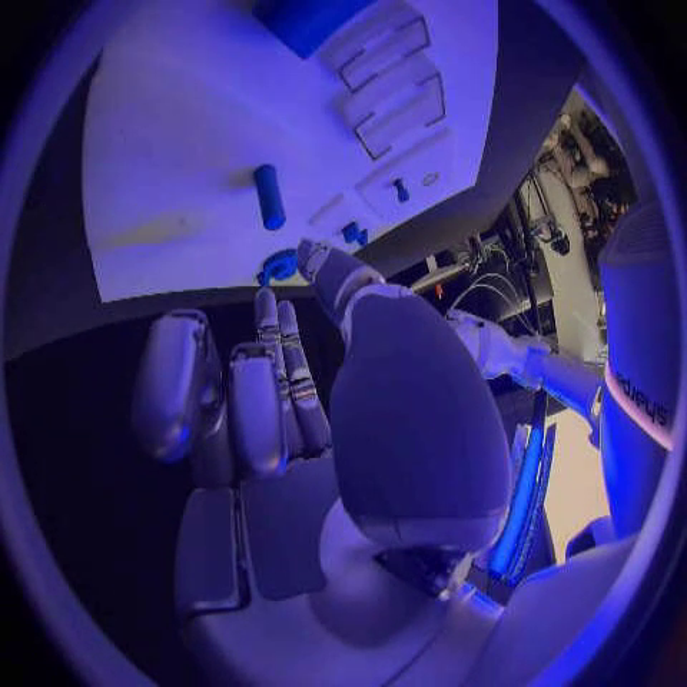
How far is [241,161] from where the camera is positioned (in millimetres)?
106

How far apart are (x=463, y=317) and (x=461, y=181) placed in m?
0.205

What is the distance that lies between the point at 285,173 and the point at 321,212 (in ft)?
0.252

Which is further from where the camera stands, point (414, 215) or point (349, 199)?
point (414, 215)

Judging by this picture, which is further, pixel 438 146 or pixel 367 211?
pixel 367 211

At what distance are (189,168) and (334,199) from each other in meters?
0.150

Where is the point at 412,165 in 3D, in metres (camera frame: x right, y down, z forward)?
(0.081, -0.156, 0.169)

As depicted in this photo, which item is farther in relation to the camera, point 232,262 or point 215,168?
point 232,262

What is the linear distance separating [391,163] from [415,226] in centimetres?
22.1

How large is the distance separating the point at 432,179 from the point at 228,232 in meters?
0.256

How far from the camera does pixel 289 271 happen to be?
0.291 m

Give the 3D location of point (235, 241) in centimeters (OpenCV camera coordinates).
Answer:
(-11.8, -9.2, 19.0)

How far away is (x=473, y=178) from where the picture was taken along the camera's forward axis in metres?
0.220

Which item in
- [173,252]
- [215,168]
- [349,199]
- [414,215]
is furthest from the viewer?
[414,215]

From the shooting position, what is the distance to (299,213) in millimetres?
200

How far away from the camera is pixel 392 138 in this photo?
118 mm

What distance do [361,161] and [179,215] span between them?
0.551 feet

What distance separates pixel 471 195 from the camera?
0.275 m

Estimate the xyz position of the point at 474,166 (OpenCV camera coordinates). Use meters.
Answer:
(0.194, -0.202, 0.193)

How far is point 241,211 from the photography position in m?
0.152

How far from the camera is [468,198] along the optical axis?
0.929 feet

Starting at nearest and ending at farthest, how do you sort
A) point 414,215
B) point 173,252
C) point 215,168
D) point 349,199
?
point 215,168, point 173,252, point 349,199, point 414,215

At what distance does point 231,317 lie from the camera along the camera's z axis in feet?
1.230
